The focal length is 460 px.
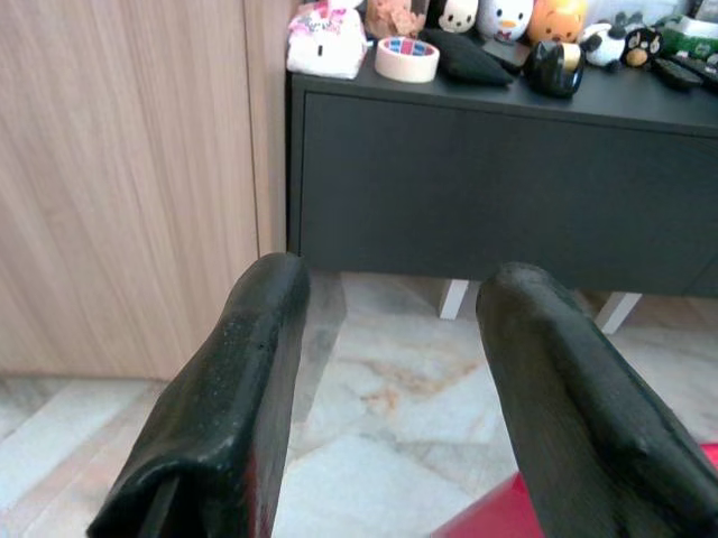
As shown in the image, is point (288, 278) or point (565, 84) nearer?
point (288, 278)

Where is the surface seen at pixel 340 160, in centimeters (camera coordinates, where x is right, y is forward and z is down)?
(-3.8, 71.0, -16.3)

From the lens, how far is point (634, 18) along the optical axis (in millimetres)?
942

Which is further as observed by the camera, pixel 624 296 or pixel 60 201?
pixel 624 296

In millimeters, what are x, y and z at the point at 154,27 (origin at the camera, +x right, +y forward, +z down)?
(-195, 422, -221)

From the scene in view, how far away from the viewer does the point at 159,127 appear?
48.8 centimetres

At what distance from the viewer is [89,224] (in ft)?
1.884

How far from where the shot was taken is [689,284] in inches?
36.12

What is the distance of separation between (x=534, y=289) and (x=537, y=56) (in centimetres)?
75.2

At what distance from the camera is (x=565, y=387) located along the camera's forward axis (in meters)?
0.066

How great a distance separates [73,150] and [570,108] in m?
0.667

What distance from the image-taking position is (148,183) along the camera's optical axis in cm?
53.5

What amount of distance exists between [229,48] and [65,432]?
0.743m

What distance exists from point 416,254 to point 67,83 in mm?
576

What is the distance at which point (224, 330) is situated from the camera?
0.230 feet

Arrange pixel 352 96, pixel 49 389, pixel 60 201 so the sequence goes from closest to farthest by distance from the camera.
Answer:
pixel 60 201, pixel 352 96, pixel 49 389

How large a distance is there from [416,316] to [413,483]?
407 millimetres

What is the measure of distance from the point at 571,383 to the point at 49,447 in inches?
38.00

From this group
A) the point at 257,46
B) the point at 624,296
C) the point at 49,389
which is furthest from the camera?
the point at 624,296

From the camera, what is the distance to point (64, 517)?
2.325ft

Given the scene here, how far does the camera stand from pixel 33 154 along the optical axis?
0.507m

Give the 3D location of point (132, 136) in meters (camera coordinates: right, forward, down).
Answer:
(-0.252, 0.494, -0.141)
